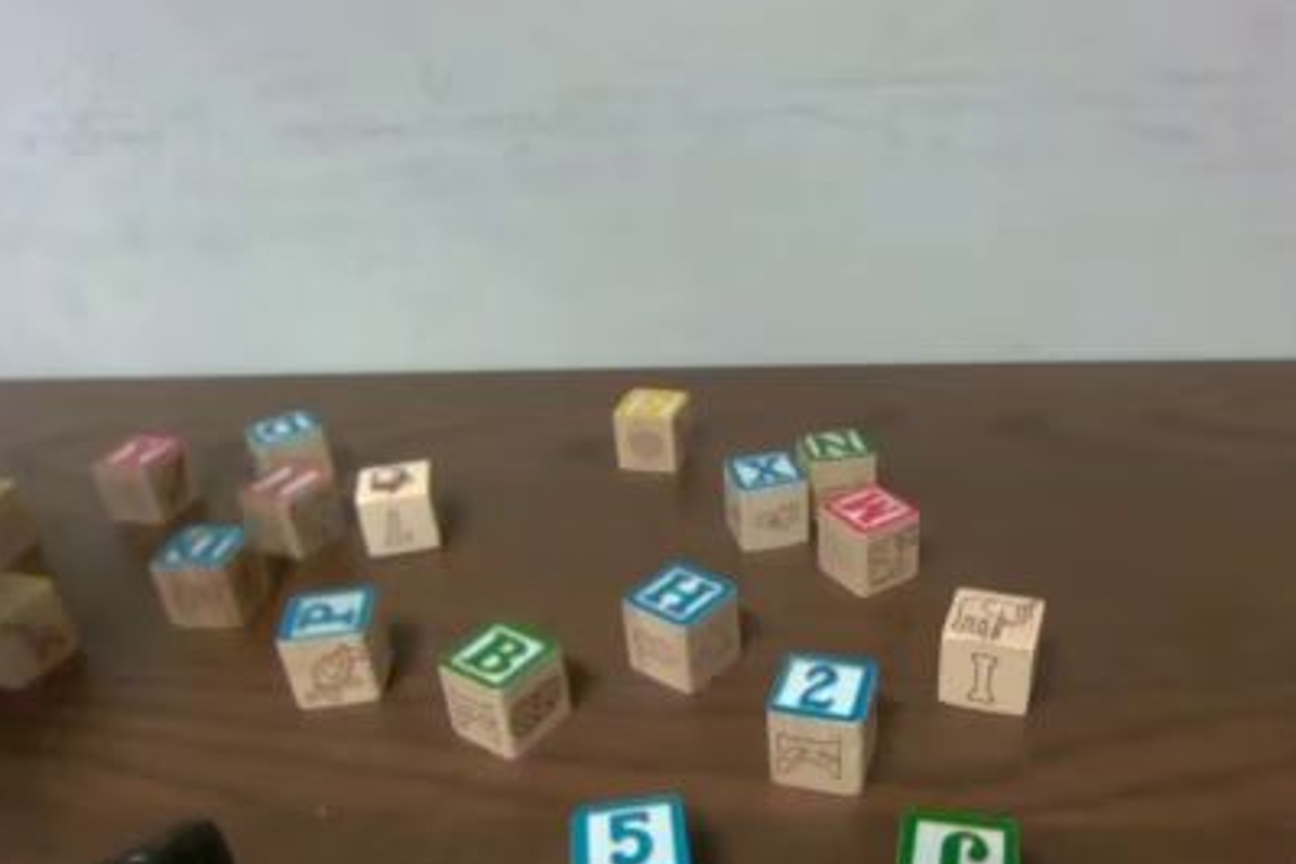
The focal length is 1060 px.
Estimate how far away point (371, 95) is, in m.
0.556
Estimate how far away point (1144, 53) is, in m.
0.524
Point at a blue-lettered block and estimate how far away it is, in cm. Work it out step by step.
Pixel: (332, 628)
Edges: (326, 593), (339, 703)
Apparent span = sqrt((339 - 326)**2 + (703 - 593)**2) = 111 px
True span ~ 3.9 cm
Depth = focal length * true span / apparent span = 1060 * 3.9 / 111 = 37.2 cm
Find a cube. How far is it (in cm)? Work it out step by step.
Pixel: (680, 615)
Edges: (680, 563), (680, 690)
Apparent span = 690 - 563 = 127 px
True span ~ 4.5 cm
Depth = focal length * true span / apparent span = 1060 * 4.5 / 127 = 37.6 cm
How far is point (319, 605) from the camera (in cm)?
37.2
